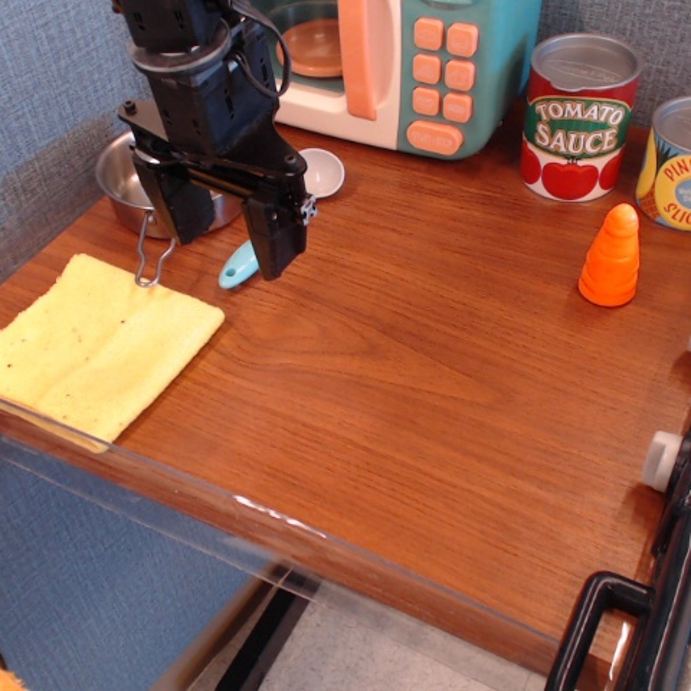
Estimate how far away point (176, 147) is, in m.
0.373
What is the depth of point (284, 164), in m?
0.356
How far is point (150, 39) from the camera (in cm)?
32.9
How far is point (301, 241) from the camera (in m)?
0.408
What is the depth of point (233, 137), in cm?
36.8
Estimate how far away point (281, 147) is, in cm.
36.4
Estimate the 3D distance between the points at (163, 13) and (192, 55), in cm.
1.8
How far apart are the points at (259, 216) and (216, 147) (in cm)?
3.3
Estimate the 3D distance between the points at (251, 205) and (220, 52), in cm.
6.3
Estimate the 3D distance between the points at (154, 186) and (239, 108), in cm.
6.4
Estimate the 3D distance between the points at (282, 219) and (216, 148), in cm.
4.0
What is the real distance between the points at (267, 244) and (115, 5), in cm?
11.0
